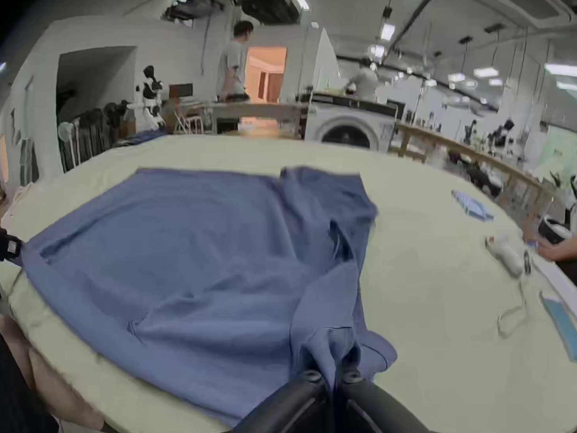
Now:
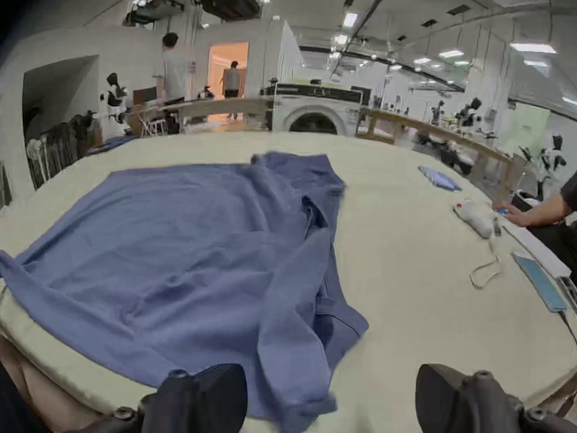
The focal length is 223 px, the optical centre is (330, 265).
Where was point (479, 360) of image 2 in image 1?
[493, 413]
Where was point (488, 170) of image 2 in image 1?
[517, 193]
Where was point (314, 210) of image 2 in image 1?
[342, 238]
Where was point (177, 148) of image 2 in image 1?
[207, 150]
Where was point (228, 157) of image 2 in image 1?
[258, 166]
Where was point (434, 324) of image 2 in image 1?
[454, 373]
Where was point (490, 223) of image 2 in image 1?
[521, 260]
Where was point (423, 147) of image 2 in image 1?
[454, 165]
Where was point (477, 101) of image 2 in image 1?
[510, 122]
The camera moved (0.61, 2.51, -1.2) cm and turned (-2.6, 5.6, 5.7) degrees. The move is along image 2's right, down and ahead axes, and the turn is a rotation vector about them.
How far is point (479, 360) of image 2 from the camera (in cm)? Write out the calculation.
In image 1: (493, 413)
Lens distortion: too large to triangulate
Estimated depth ≈ 17.9 cm
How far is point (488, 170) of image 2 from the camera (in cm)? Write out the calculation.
In image 1: (517, 193)
Lens distortion: too large to triangulate
Estimated depth ≈ 361.6 cm
